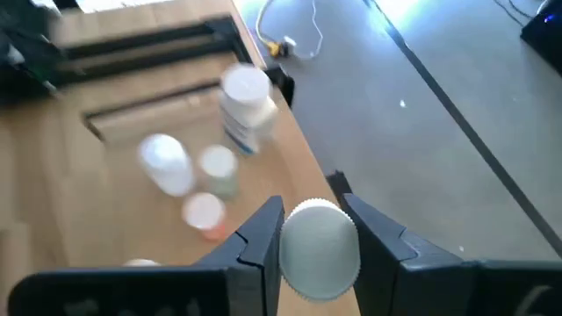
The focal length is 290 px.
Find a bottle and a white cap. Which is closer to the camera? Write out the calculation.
Bottle: pixel (248, 108), depth ≈ 23.7 cm
White cap: pixel (204, 206), depth ≈ 20.9 cm
Compare the depths: 20.9 < 23.7
Closer: white cap
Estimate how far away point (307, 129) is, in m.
1.54
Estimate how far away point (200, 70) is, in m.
0.53
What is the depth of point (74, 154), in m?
0.43
